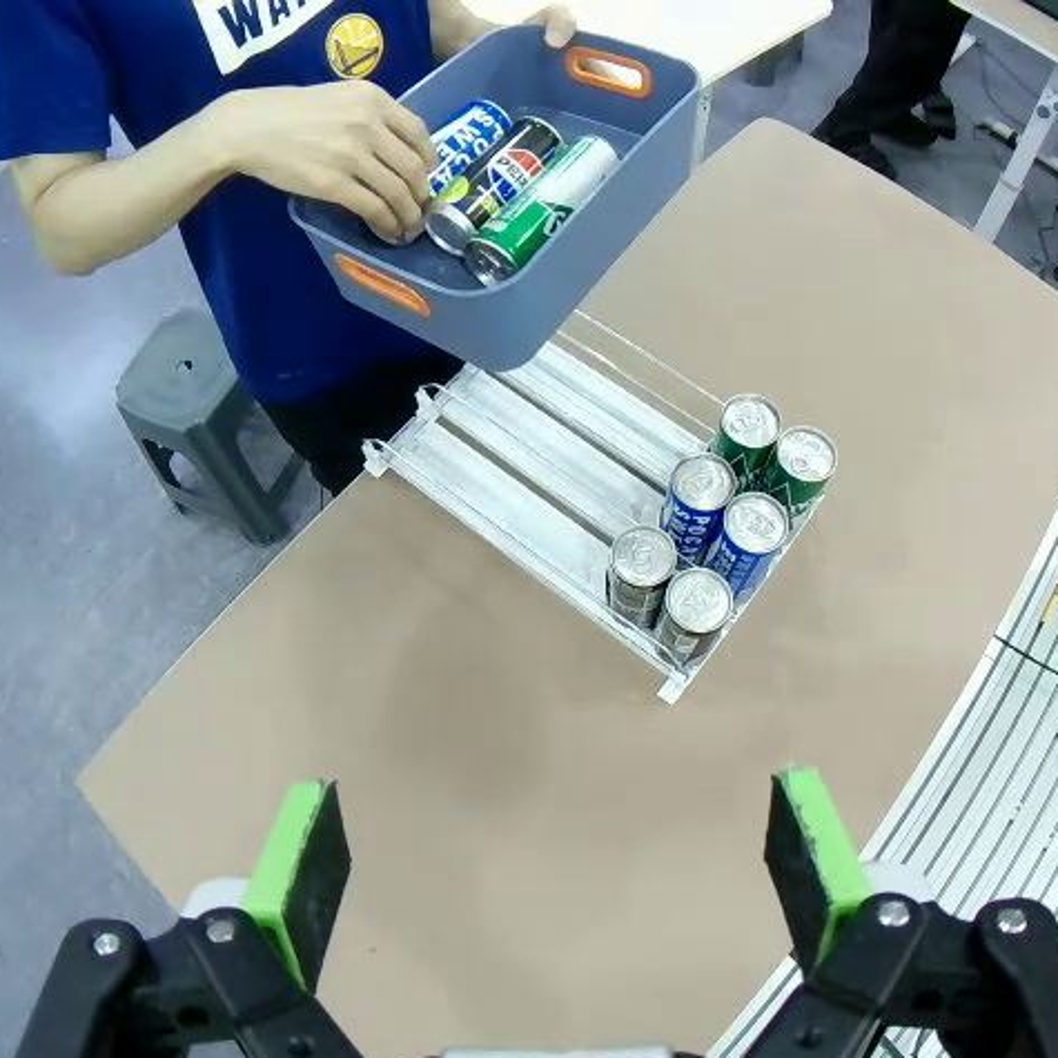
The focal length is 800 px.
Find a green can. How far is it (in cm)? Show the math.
Location: (805, 457)
Opposite edges: (777, 447), (823, 489)
Size in the image = √((823 - 777)² + (489 - 447)²) = 62 px
Real size ≈ 5.1 cm
Depth = focal length × real size / size in the image = 800 × 5.1 / 62 = 65.8 cm
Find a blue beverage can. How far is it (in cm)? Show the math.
Location: (756, 517)
Opposite edges: (721, 528), (771, 558)
Size in the image = √((771 - 721)² + (558 - 528)²) = 58 px
Real size ≈ 4.5 cm
Depth = focal length × real size / size in the image = 800 × 4.5 / 58 = 62.1 cm
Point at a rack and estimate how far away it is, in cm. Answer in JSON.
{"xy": [546, 455], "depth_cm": 78.6}
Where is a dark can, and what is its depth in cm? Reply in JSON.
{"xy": [513, 165], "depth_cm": 53.0}
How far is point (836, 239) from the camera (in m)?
0.908
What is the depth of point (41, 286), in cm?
208.8
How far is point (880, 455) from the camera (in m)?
0.788
